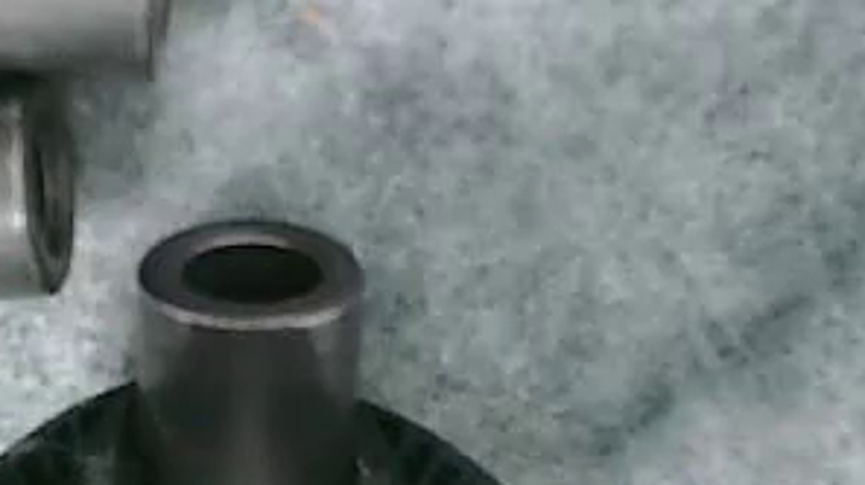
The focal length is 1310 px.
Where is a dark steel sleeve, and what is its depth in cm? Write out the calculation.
Pixel: (252, 395)
Edge pixels: (148, 446), (358, 433)
Span in the image = √((358 - 148)² + (446 - 433)²) = 210 px
True span ≈ 1.7 cm
Depth = focal length · true span / span in the image = 1310 · 1.7 / 210 = 10.6 cm
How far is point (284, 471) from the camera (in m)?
0.105
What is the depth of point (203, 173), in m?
0.112
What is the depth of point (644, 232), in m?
0.114
